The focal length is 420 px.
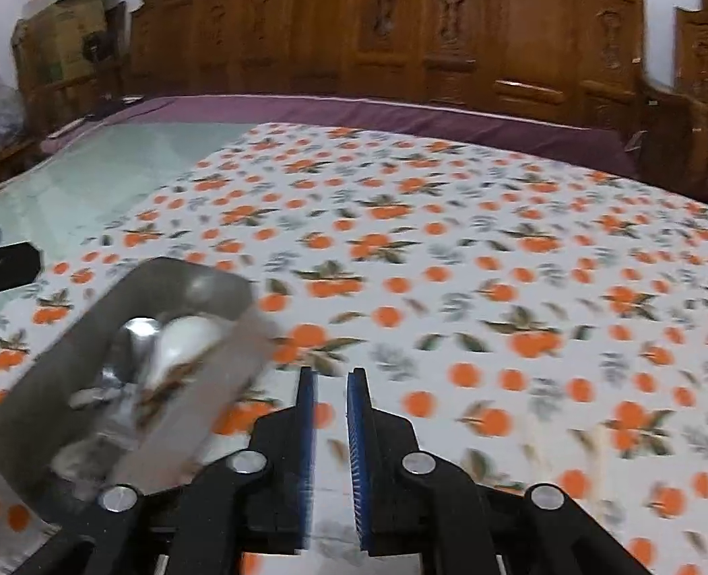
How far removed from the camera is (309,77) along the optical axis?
129.5cm

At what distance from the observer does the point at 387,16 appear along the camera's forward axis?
43.59 inches

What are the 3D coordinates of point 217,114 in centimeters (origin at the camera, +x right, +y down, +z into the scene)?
(-43.5, -55.7, 120.3)

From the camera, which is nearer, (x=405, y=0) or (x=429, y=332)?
(x=429, y=332)

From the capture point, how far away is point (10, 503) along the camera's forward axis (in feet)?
0.608

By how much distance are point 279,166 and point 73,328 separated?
385 mm

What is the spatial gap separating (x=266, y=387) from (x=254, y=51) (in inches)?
57.15

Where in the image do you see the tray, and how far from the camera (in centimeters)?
(198,287), 31.3 centimeters

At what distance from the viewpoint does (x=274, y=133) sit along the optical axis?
667 mm

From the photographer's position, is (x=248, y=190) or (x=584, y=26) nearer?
(x=248, y=190)

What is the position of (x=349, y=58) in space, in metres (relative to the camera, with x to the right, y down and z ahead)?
(-0.007, -0.747, 1.213)

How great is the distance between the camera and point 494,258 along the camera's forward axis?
380 millimetres

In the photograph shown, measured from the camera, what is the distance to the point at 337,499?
213mm

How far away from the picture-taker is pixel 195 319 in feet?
0.961

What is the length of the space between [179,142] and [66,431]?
60.6cm

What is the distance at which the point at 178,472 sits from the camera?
0.708 feet

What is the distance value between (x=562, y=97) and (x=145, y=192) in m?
1.092

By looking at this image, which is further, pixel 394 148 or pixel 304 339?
pixel 394 148
